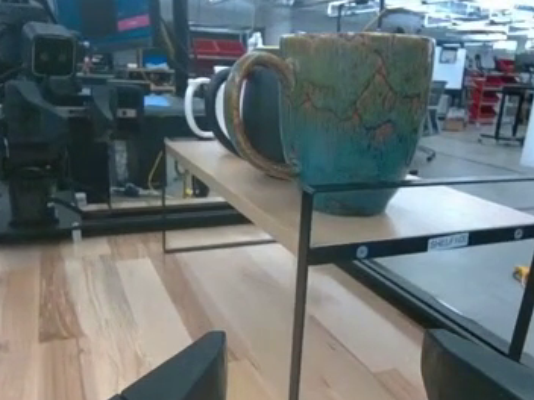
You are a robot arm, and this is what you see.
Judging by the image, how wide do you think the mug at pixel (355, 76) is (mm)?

125

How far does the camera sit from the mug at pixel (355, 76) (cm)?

29

